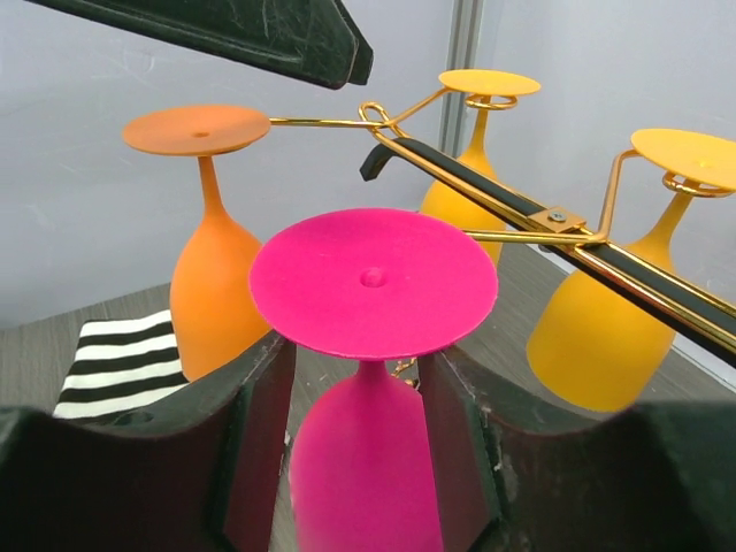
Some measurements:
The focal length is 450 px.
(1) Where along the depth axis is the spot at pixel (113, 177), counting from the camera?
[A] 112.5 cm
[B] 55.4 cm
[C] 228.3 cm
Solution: B
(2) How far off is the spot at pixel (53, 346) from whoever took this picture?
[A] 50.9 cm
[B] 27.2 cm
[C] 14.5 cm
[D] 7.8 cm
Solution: A
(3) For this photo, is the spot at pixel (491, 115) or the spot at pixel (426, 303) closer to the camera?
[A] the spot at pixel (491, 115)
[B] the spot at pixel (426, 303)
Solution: B
